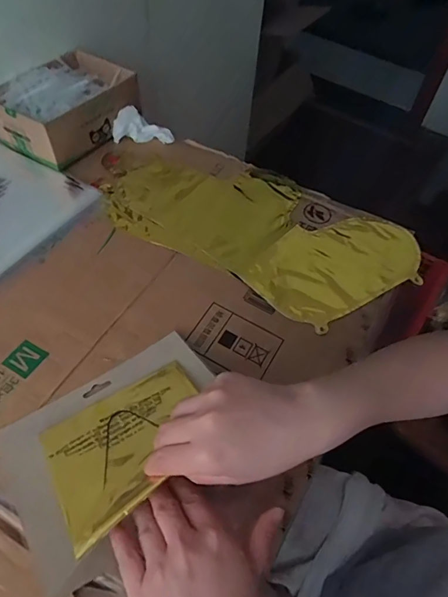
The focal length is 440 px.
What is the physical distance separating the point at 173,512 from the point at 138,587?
4.8cm

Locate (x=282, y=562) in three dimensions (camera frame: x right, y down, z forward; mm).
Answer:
(70, 313, 519)

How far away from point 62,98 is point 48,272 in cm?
26.9

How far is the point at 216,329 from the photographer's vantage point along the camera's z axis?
48.0 cm

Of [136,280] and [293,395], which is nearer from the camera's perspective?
[293,395]

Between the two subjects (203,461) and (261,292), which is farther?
(261,292)

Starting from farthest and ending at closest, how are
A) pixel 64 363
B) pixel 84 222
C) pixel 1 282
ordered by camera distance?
1. pixel 84 222
2. pixel 1 282
3. pixel 64 363

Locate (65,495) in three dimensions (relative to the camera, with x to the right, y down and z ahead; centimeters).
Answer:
(-11.8, 14.7, 32.7)

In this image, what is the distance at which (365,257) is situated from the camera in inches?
22.39

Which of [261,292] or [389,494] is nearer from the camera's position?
[261,292]

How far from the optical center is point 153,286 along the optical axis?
1.649 ft

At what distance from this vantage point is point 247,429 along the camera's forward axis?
289 mm

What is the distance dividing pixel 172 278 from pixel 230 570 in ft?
1.02

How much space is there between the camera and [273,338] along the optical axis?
1.588ft

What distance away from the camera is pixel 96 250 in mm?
535

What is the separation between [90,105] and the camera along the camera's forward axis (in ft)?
1.98

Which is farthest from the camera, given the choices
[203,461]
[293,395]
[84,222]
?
[84,222]

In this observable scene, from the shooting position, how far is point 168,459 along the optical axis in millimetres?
297

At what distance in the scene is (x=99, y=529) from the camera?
0.983 feet

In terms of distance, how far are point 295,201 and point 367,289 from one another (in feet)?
0.54

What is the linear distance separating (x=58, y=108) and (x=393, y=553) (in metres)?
0.67

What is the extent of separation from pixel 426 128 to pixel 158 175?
2338 millimetres

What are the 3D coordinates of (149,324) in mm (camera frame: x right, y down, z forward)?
(-81, 29, 477)
